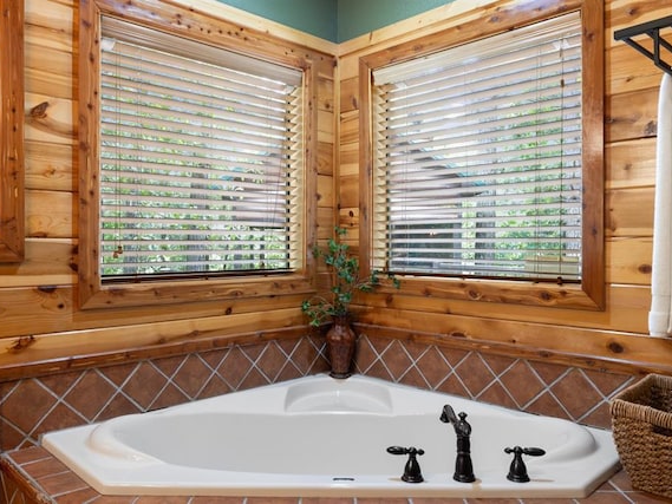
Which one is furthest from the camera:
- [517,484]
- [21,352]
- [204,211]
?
[204,211]

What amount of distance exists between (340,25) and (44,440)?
7.38 feet

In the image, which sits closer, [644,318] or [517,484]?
[517,484]

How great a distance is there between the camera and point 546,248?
215 cm

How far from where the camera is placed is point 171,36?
2238mm

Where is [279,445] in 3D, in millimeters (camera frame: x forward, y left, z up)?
(2277, 227, -777)

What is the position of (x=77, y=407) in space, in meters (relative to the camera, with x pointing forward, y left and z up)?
(2.00, 0.91, -0.55)

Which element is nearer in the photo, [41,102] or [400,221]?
[41,102]

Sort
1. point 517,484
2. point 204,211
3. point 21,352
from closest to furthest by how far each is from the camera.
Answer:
point 517,484 < point 21,352 < point 204,211

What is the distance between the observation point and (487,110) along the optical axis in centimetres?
231

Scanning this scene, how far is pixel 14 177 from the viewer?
1821mm

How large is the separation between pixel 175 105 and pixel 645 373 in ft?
6.48

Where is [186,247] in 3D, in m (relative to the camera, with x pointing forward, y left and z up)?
(2.34, 0.62, 0.02)

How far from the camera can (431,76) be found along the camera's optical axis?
251 centimetres

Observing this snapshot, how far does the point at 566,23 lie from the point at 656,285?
1033 millimetres

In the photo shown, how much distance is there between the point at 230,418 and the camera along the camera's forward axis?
2.21 meters

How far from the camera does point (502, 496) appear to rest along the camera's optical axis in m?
1.49

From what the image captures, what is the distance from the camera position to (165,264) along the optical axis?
2279 mm

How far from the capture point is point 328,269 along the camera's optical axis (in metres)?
2.85

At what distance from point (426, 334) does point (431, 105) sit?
1.01 m

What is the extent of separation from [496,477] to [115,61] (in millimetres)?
1916

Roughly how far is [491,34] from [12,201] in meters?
1.86

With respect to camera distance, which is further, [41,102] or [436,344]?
[436,344]
